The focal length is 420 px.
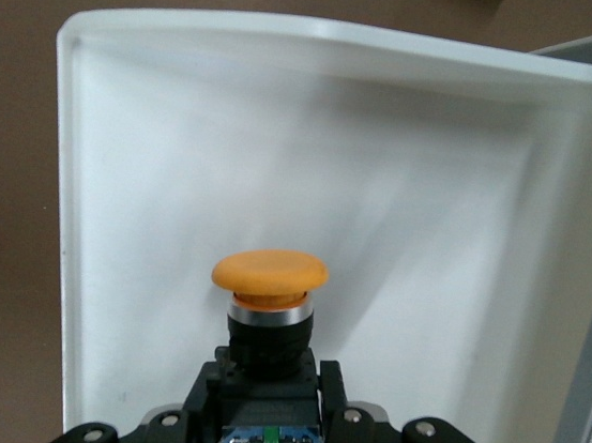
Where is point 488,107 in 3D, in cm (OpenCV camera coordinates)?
(7.7, -4.6, 16.6)

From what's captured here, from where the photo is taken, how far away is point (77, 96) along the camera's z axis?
0.477ft

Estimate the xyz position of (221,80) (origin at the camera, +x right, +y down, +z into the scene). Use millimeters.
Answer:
(-27, -51, 152)

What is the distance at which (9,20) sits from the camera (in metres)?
0.326

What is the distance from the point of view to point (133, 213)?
160 mm

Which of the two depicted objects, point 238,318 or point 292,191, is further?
point 292,191

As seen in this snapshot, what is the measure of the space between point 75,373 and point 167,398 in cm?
4.0

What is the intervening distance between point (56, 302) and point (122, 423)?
0.841 feet

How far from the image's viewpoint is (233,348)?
0.468ft

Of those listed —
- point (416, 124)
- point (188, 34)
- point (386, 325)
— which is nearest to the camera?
point (188, 34)

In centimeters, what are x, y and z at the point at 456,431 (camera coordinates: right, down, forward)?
(4.2, 5.5, 10.6)

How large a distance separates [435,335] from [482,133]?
0.312 ft

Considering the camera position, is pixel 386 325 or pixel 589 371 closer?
pixel 589 371

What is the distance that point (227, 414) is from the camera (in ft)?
0.442

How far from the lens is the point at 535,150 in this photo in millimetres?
171

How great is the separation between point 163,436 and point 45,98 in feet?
1.094

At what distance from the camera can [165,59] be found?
0.479ft

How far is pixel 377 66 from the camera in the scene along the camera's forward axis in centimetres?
13.5

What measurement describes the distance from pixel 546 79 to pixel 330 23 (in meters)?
0.071

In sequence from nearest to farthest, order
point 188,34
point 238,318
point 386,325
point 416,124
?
point 188,34
point 238,318
point 416,124
point 386,325

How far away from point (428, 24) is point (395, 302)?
0.298 metres

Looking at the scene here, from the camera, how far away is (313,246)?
17.8cm

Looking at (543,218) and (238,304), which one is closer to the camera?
(238,304)
